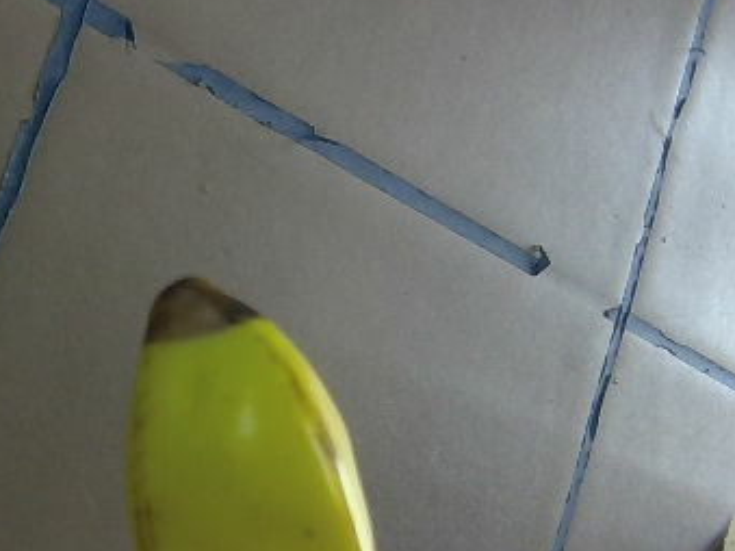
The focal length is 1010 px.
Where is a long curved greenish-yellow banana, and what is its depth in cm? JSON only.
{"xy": [250, 513], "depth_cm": 13.4}
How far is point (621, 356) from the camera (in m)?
0.604
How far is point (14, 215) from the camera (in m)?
0.360
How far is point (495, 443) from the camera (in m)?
0.537
